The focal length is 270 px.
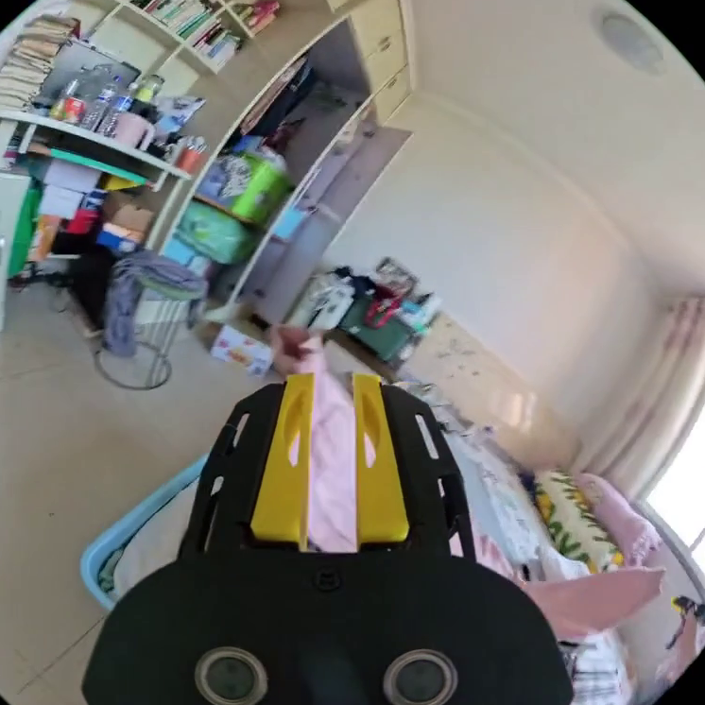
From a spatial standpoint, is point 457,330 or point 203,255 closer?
point 203,255

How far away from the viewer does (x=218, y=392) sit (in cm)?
135.7

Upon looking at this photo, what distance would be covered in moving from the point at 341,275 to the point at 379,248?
0.542 metres

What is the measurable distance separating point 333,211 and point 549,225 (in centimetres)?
202.8

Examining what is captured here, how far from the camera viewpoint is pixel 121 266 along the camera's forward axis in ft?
2.472

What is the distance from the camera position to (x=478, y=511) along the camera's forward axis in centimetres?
87.3

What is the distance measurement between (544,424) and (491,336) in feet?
3.507

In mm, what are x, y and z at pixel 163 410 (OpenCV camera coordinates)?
(-835, 249, 975)

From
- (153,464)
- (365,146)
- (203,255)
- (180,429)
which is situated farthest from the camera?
(365,146)

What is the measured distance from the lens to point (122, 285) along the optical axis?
2.609ft

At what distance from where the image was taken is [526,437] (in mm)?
2208

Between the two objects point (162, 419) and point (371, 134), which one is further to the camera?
point (371, 134)

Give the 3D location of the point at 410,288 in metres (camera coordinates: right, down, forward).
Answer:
(0.507, -0.554, 2.253)

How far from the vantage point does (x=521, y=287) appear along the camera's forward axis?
208.2 centimetres

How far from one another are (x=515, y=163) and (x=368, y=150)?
1407 millimetres

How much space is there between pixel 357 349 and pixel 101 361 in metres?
1.629

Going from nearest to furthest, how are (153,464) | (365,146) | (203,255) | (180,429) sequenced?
(153,464)
(180,429)
(203,255)
(365,146)

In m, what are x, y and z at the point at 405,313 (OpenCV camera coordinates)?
(0.407, -0.299, 1.993)

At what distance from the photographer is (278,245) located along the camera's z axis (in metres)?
2.369

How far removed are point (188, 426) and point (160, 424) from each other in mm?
132

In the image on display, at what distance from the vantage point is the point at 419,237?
7.109 ft

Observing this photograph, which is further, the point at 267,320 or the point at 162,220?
the point at 267,320

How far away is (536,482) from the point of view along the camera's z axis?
166.9cm
